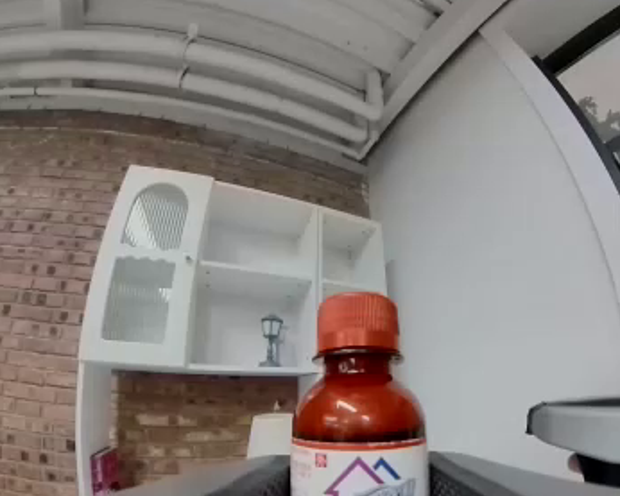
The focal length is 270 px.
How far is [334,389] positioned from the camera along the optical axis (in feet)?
0.278

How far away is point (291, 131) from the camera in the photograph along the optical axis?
1.567 meters

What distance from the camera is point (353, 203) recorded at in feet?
5.597

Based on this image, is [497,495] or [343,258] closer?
[497,495]

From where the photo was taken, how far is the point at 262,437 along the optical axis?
2.297 ft

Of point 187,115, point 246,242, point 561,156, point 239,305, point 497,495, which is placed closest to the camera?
point 497,495

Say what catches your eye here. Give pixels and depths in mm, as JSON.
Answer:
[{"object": "small bottle", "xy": [359, 484], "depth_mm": 58}]

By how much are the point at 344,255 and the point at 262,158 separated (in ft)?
2.456

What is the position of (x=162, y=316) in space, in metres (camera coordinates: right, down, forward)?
(-0.430, 0.177, 0.734)

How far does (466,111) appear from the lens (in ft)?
3.685

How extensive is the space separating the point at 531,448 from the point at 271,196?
123.3 centimetres

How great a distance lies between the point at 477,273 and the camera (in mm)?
859

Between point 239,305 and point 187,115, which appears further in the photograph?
point 187,115

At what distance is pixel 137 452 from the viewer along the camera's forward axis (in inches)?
29.17

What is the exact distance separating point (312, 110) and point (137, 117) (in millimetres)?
975

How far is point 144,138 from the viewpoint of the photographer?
1.386 m

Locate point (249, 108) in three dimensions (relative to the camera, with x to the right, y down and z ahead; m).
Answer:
(-0.336, -0.767, 1.482)

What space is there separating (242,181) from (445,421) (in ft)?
4.825
